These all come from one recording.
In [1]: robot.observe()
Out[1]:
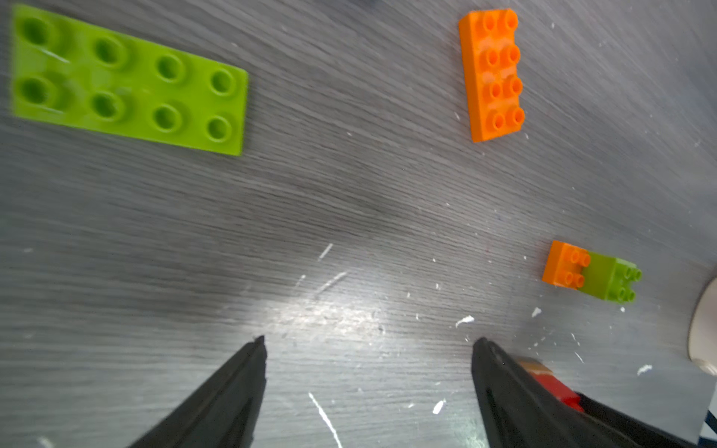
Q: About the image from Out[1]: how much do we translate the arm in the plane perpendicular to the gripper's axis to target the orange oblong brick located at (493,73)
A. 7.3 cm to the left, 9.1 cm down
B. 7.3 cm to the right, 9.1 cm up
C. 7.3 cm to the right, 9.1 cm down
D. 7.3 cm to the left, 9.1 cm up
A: B
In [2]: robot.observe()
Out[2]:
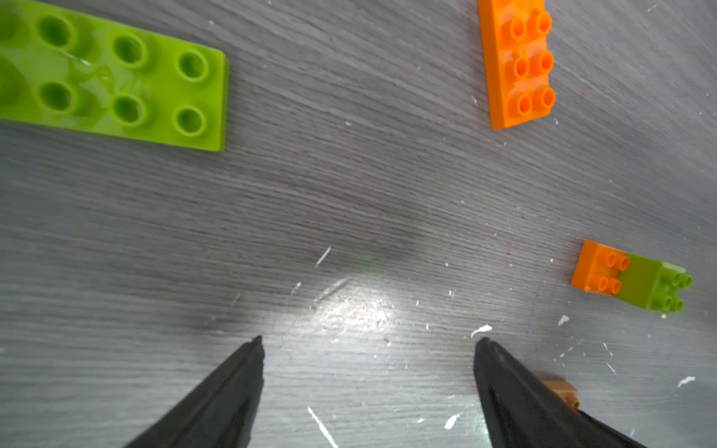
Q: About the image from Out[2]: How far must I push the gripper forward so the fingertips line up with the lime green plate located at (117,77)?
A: 2.3 cm
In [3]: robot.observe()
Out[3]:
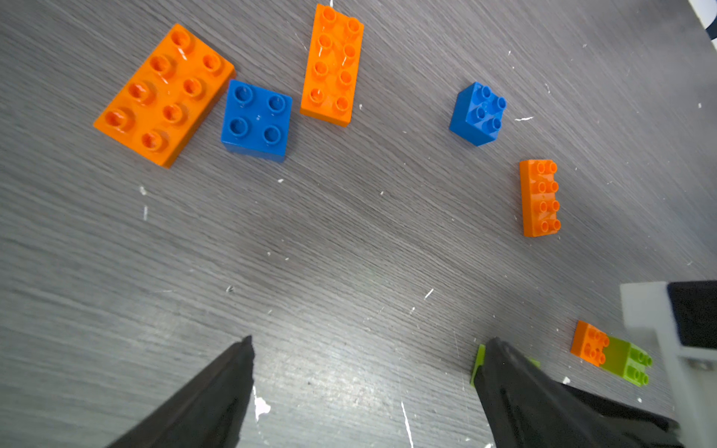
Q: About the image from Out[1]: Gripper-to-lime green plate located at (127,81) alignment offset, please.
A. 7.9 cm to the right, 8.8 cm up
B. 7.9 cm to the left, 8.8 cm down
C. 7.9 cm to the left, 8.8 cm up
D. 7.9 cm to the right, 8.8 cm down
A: C
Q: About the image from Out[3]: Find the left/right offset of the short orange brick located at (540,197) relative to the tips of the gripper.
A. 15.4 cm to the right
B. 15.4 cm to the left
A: A
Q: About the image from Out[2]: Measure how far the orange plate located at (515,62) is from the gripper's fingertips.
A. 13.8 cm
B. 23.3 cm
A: A
